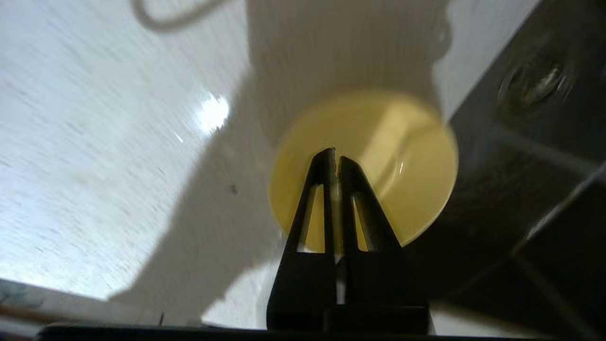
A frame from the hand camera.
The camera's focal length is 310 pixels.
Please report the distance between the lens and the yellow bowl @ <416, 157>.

23.7 centimeters

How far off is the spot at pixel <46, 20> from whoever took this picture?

18.8 centimeters

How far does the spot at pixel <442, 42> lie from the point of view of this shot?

22.8 centimeters

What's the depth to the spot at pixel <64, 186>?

23.6 centimeters

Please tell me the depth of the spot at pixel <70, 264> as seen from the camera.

26.7 centimeters

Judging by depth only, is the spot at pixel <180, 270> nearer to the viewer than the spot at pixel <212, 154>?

no

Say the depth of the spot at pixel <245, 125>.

23.6 centimeters

